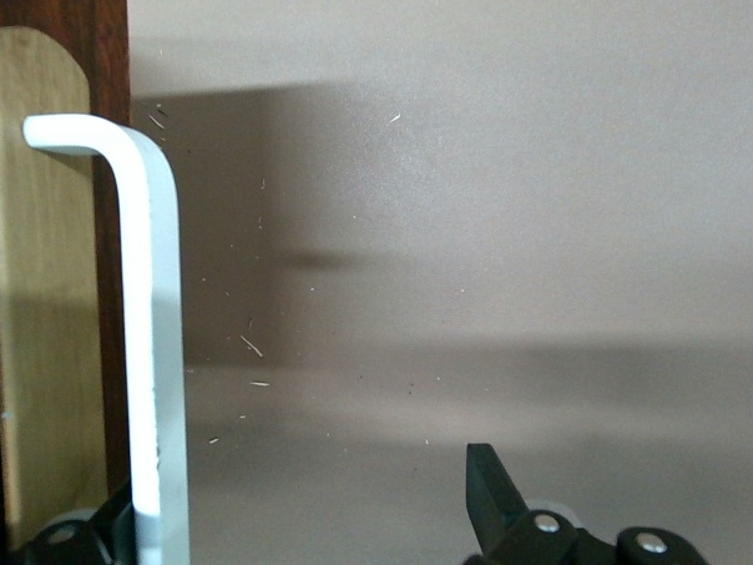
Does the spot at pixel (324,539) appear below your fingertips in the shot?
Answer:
yes
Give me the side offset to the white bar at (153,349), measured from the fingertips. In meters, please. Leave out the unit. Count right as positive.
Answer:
-0.034
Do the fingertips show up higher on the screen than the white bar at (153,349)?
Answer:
no
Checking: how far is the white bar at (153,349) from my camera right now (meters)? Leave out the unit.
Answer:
0.106
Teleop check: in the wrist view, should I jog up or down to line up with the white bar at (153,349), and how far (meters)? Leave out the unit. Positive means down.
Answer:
-0.051
